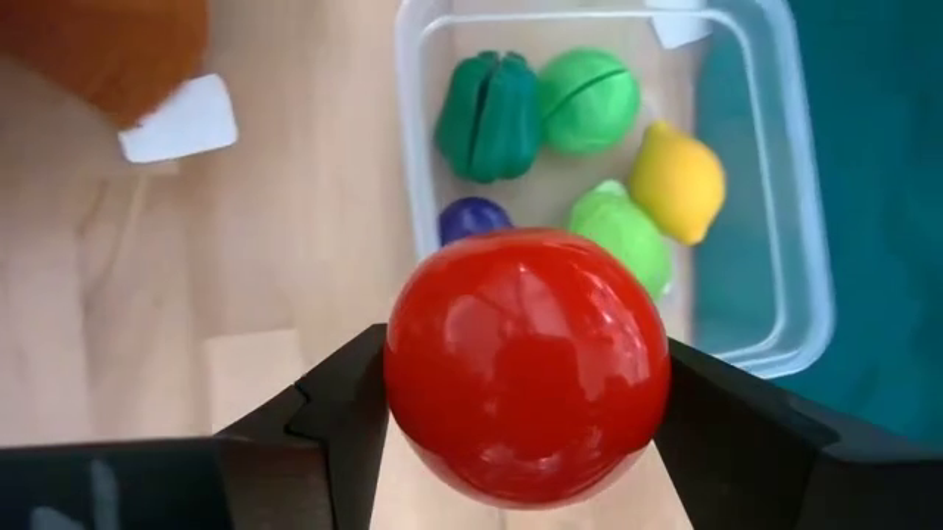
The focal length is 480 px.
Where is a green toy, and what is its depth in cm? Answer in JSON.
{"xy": [489, 118], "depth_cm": 19.7}
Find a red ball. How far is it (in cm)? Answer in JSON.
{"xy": [528, 365], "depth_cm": 8.5}
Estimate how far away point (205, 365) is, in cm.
22.3
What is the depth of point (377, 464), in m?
0.088
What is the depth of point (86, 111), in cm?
22.0
